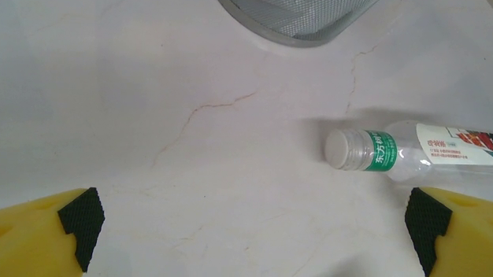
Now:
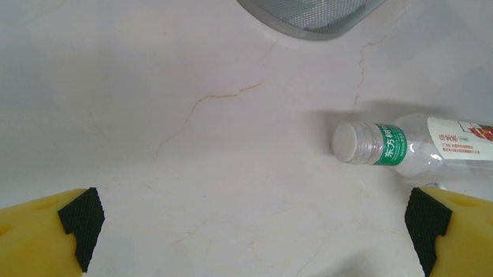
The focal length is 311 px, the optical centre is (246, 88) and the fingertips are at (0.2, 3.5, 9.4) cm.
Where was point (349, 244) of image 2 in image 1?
[343, 248]
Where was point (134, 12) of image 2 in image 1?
[131, 25]
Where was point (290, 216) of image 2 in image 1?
[284, 221]
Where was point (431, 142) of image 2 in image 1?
[420, 148]
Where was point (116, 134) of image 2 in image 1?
[115, 143]
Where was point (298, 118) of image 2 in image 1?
[292, 126]
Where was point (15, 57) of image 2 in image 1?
[15, 69]
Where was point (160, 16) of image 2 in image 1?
[156, 28]
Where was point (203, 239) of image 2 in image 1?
[199, 245]
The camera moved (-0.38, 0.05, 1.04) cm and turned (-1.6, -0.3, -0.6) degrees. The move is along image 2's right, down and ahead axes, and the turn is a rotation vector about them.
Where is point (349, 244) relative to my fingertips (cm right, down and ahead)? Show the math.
Match in image 1: (343, 248)
Lens distortion: small
With the camera's turn undone = (343, 248) rotated by (1.6, 0.3, 0.6) degrees = (342, 238)
Parallax in x = 342 - 349 = -7 px, too small to triangulate
Estimated depth ~ 27.6 cm
Right of the camera ~ 9.2 cm
Down from the camera ~ 14.0 cm
From the fingertips = (right, down, depth) - fingertips = (9.2, 14.0, 27.6) - (0.2, 3.5, 9.4) = (9.0, 10.5, 18.2) cm
Would closing now pinch that exact spot? no
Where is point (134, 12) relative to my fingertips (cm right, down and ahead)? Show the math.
Match in image 1: (131, 25)
Lens distortion: small
With the camera's turn undone = (131, 25) rotated by (1.6, 0.3, 0.6) degrees = (133, 15)
Parallax in y = 15 - 12 = 3 px, too small to triangulate
Estimated depth ~ 30.4 cm
Right of the camera ~ -11.1 cm
Down from the camera ~ -7.5 cm
From the fingertips = (right, down, depth) - fingertips = (-11.1, -7.5, 30.4) - (0.2, 3.5, 9.4) = (-11.3, -11.0, 21.0) cm
Would closing now pinch that exact spot? no
